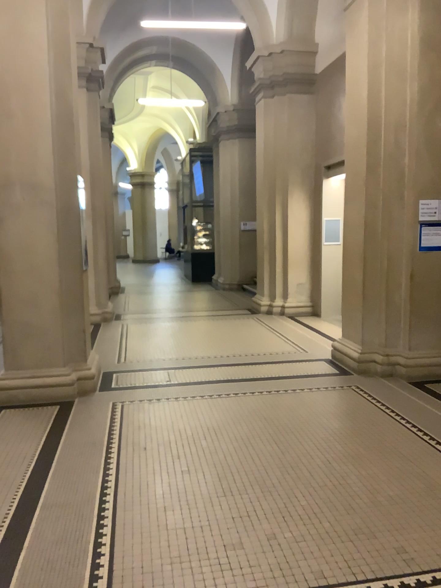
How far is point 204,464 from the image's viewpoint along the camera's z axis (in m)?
3.24

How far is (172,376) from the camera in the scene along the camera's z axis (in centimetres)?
499

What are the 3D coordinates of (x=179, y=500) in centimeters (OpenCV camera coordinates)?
(-23, 121, 280)

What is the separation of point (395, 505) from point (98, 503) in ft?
5.43

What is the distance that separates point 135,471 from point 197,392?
1546 mm

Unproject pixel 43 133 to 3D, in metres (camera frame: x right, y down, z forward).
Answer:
(-1.55, -1.36, 4.35)

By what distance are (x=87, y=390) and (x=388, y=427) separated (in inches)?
107

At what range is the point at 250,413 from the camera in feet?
13.5

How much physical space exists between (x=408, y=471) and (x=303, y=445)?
0.72 m

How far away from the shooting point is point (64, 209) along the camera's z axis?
4586mm

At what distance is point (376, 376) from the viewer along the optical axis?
16.1 feet

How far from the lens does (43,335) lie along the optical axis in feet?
15.0

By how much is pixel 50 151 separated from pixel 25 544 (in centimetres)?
321

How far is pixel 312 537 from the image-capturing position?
8.04 ft

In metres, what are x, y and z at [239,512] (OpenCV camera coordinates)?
(0.11, 1.22, 2.68)

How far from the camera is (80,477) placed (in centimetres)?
307

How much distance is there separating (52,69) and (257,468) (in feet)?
12.3

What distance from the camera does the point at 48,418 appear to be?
4.10 meters
